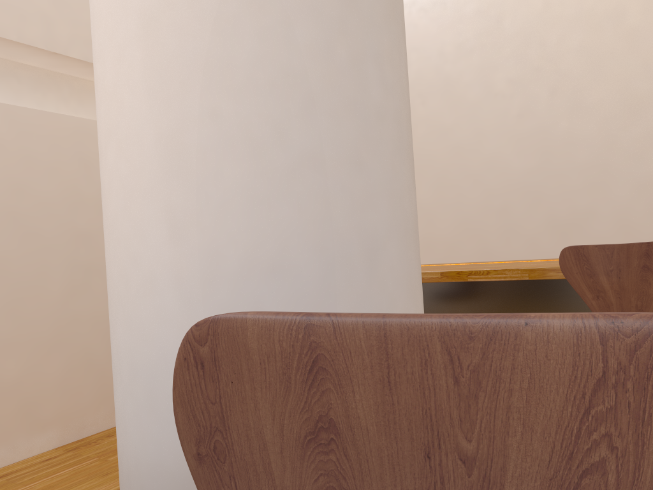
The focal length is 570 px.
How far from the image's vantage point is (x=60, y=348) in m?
2.34

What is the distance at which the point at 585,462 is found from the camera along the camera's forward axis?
294mm

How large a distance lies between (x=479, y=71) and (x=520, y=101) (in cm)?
45

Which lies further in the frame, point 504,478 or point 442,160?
point 442,160

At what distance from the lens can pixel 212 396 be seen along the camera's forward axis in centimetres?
42

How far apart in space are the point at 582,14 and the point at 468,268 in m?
3.07

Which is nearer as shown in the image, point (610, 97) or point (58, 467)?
point (58, 467)

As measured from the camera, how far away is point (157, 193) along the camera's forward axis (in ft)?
2.01

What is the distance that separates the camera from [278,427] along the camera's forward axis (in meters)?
0.40

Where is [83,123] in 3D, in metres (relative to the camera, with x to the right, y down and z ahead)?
(-1.07, -0.54, 2.50)

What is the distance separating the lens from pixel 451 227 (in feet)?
16.4

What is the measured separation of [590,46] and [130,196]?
4630 millimetres

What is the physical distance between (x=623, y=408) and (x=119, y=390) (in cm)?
57

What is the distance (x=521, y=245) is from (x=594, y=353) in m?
4.64

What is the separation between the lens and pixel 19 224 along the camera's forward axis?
2223 mm

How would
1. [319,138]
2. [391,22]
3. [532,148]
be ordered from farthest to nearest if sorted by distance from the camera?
[532,148] → [391,22] → [319,138]

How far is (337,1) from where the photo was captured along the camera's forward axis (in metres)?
0.63

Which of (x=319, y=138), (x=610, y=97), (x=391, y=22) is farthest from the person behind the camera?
(x=610, y=97)

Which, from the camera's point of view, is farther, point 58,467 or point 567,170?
point 567,170

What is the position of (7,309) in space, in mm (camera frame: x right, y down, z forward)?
(-1221, 245, 2163)

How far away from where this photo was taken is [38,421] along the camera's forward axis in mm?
2242

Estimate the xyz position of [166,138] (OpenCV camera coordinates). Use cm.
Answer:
(-17, -11, 61)

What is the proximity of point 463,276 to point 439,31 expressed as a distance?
335 cm
